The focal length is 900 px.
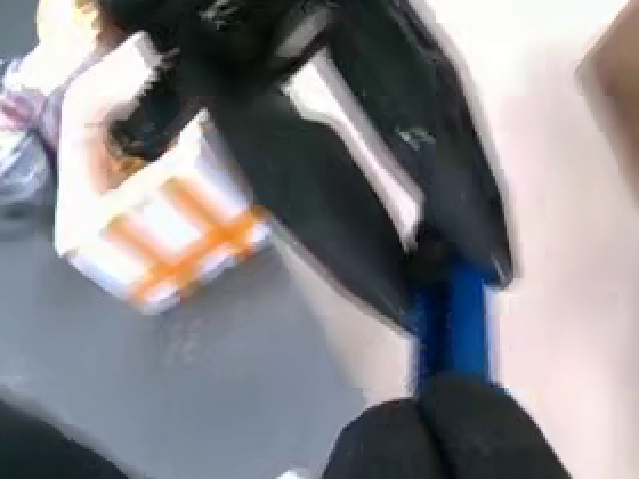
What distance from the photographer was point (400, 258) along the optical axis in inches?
6.35

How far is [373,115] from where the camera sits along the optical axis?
15.7cm

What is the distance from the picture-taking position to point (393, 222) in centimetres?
16.5

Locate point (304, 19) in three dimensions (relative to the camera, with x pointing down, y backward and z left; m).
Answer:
(-0.037, -0.160, 0.002)

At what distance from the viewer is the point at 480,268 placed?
153 millimetres

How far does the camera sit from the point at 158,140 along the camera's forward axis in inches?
7.62

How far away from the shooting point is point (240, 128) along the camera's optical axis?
0.17 meters

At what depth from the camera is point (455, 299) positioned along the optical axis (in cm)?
15.2

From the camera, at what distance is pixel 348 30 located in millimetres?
156

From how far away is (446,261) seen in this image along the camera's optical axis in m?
0.16
